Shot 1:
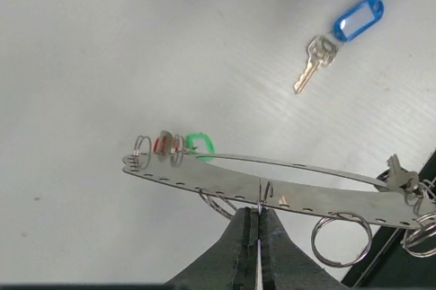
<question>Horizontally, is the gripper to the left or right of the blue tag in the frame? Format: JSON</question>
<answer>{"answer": "left"}</answer>
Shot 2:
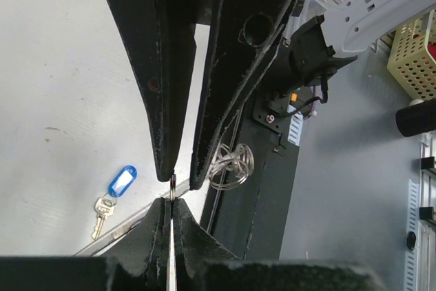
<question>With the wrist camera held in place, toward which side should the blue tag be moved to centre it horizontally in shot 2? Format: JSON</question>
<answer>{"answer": "right"}</answer>
